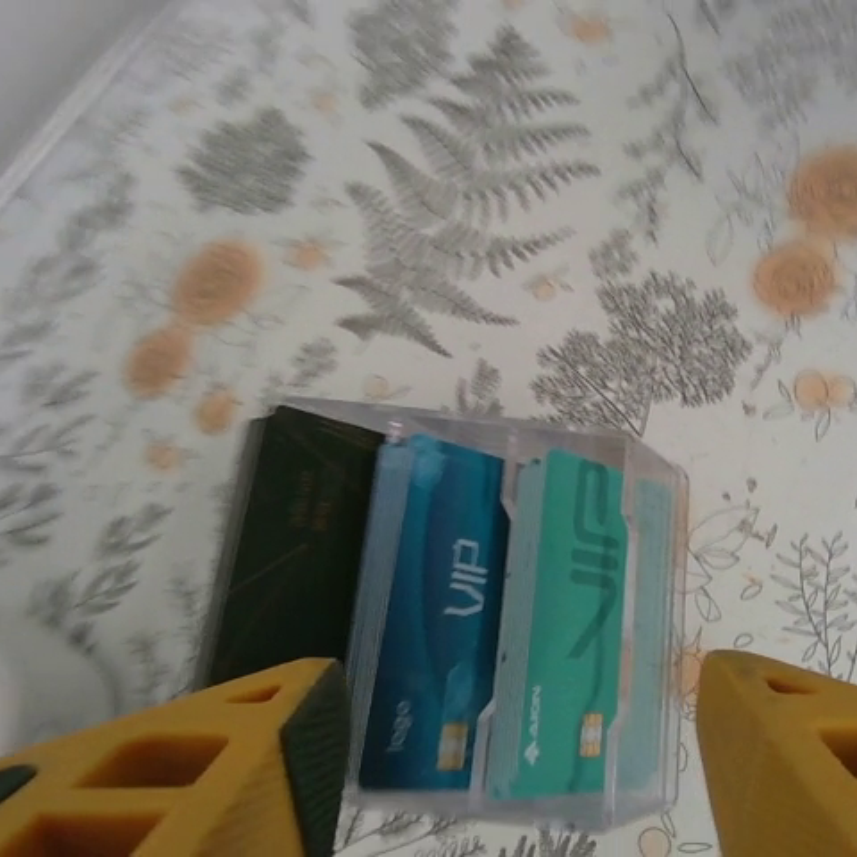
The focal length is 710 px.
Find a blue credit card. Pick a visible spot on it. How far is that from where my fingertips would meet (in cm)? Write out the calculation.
Where the fingertips would meet: at (521, 690), depth ≈ 9.3 cm
Blue credit card: at (440, 629), depth ≈ 18.7 cm
Ahead = object depth - fingertip depth = 18.7 - 9.3 = 9.4 cm
Right of the fingertips ≈ -2.0 cm
Down from the fingertips ≈ 1.8 cm
Distance = sqrt(ahead^2 + right^2 + down^2) = sqrt(9.4^2 + (-2.0)^2 + 1.8^2) = 9.8 cm
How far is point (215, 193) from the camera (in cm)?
31.1
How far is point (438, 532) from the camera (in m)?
0.191
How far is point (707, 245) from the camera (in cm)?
26.2
